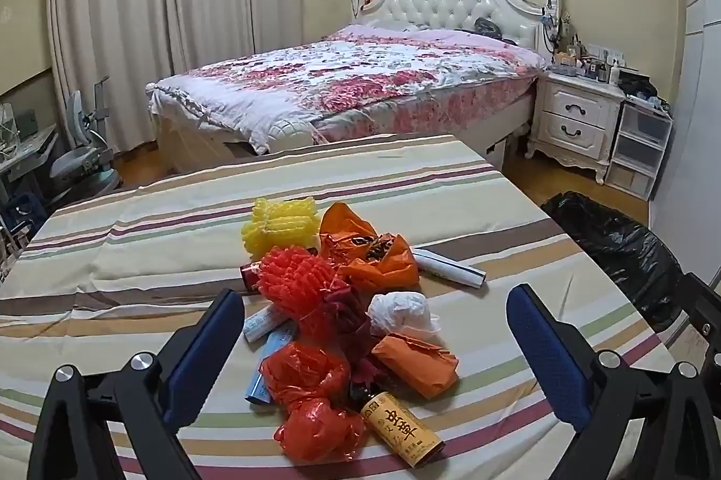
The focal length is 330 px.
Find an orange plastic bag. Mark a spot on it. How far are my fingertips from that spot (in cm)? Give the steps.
Where the fingertips would meet: at (374, 286), depth ≈ 13.1 cm
Orange plastic bag: at (376, 262), depth ≈ 25.5 cm
Ahead = object depth − fingertip depth = 25.5 − 13.1 = 12.4 cm
Right of the fingertips ≈ 0.2 cm
Down from the fingertips ≈ 1.3 cm
Distance = √(ahead² + right² + down²) = √(12.4² + 0.2² + 1.3²) = 12.5 cm
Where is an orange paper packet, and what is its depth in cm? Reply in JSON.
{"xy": [427, 367], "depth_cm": 18.1}
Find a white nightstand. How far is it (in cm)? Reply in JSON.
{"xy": [577, 112], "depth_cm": 153.5}
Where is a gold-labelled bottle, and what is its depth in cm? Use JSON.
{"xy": [400, 429], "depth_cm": 14.8}
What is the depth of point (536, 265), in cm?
27.6
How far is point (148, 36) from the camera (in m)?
1.94
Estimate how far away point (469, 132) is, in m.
1.24
